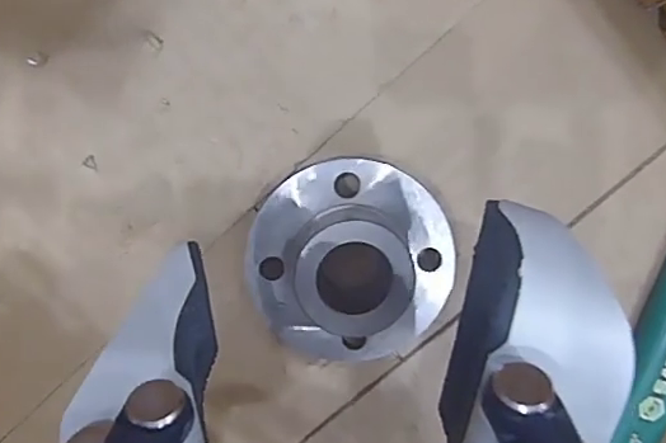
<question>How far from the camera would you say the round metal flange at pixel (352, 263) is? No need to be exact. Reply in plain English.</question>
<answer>Roughly 16 cm from the viewpoint.</answer>
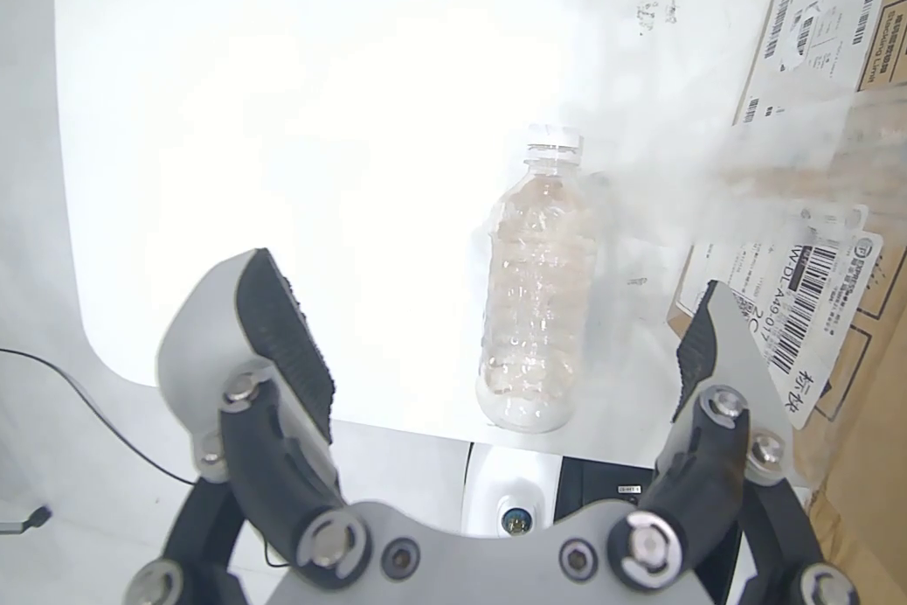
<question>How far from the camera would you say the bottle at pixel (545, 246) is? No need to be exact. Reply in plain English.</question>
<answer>Roughly 23 cm from the viewpoint.</answer>
